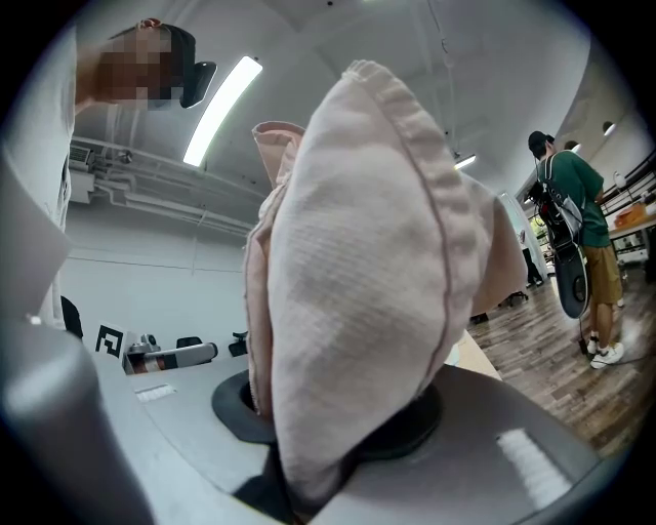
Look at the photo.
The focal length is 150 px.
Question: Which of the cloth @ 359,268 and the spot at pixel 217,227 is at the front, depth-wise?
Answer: the cloth @ 359,268

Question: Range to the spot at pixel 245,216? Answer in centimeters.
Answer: roughly 294.4 centimeters

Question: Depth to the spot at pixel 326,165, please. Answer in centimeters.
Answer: roughly 11.5 centimeters

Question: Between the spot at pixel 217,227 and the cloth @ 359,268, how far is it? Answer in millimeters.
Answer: roughly 2747 millimeters

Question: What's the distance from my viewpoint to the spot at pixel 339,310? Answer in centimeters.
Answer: roughly 11.2 centimeters

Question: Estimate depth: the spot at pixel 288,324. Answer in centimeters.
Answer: roughly 11.4 centimeters

